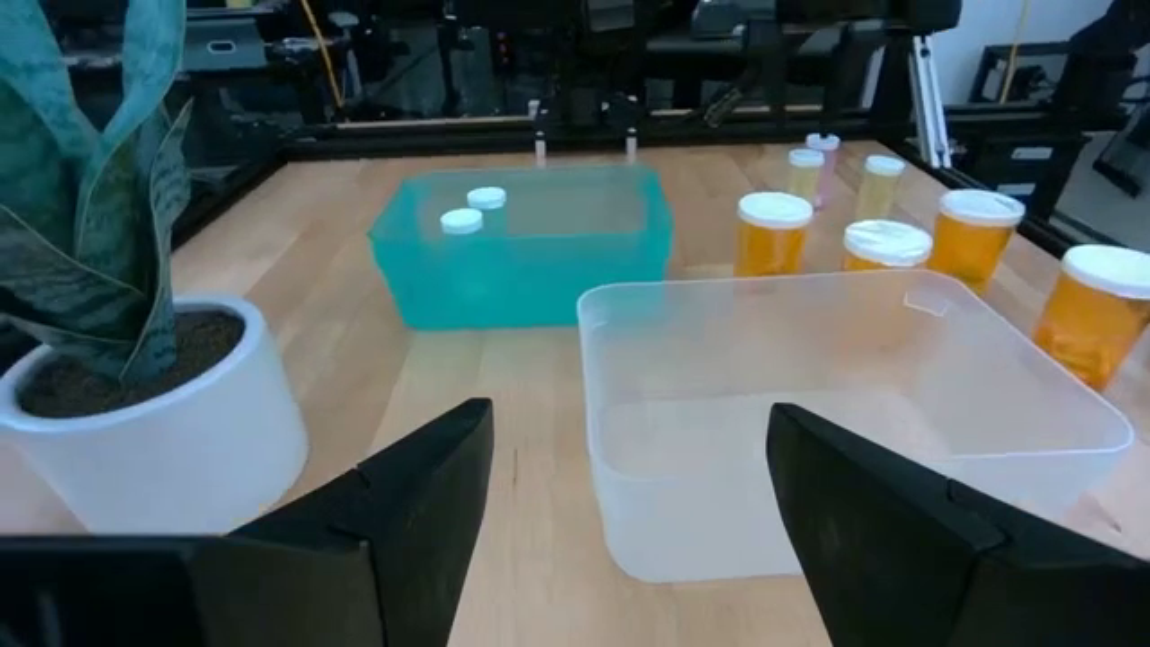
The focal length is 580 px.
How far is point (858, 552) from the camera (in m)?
0.08
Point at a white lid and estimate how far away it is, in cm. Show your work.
Pixel: (980, 207)
Edges: (940, 207), (1025, 207)
Size in the image = 1025 - 940 = 85 px
Physical size ≈ 5.3 cm
Depth = focal length * physical size / size in the image = 580 * 5.3 / 85 = 36.2 cm
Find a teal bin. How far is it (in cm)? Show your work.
Pixel: (489, 286)
Edges: (375, 253), (671, 240)
Size in the image = sqrt((671 - 375)^2 + (253 - 240)^2) = 296 px
Physical size ≈ 18.1 cm
Depth = focal length * physical size / size in the image = 580 * 18.1 / 296 = 35.5 cm
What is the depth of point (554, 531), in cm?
25.8
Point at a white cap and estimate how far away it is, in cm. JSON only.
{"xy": [888, 243], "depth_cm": 32.6}
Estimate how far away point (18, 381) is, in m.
0.24
